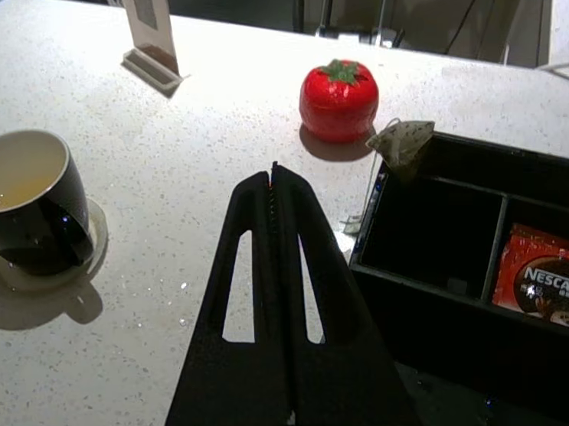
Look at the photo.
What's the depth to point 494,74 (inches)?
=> approximately 21.8 in
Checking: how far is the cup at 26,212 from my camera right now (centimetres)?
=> approximately 31.7 cm
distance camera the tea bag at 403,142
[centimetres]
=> approximately 33.0 cm
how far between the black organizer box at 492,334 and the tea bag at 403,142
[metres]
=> approximately 0.128 m
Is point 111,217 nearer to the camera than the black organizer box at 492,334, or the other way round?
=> the black organizer box at 492,334
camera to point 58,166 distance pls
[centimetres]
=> approximately 35.8 cm
